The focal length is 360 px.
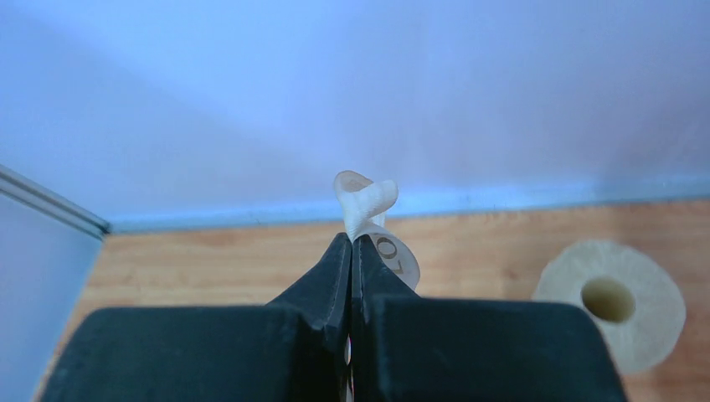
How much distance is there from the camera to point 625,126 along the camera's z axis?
374 millimetres

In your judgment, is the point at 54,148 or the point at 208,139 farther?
the point at 54,148

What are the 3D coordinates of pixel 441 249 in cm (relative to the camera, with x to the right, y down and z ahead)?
(12.3, 6.8, 48.9)

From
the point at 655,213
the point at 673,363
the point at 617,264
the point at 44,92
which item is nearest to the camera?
the point at 617,264

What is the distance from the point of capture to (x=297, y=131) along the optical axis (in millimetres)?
425

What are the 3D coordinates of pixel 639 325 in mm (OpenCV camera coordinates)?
(241, 106, 298)

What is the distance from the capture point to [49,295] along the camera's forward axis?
2.054 ft

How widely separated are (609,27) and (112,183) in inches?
26.22

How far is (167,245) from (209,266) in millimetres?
108

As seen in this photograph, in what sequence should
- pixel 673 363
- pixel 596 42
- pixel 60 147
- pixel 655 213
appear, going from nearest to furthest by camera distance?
pixel 596 42
pixel 673 363
pixel 655 213
pixel 60 147

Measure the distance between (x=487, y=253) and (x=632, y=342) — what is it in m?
0.190

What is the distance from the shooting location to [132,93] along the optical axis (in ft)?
1.291

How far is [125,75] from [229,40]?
0.135 meters

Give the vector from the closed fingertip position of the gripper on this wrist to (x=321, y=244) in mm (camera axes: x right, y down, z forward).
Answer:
(-40, 52, 396)

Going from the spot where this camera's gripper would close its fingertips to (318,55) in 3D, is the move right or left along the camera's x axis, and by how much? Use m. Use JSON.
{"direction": "left", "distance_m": 0.024}

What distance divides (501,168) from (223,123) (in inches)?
13.67

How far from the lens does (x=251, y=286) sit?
53.9cm

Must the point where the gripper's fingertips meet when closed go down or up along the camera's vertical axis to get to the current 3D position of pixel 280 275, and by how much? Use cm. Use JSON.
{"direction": "down", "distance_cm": 9.6}

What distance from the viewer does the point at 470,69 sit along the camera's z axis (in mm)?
331

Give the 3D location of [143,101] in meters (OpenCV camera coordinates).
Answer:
(-0.236, -0.110, 0.404)

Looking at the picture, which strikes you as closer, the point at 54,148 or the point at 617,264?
the point at 617,264

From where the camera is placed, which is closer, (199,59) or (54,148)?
(199,59)

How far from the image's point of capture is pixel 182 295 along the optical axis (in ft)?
1.855

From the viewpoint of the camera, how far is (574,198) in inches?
18.66

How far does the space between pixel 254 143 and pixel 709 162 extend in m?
0.541

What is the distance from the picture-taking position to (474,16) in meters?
0.287

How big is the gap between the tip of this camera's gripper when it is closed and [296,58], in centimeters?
24.4
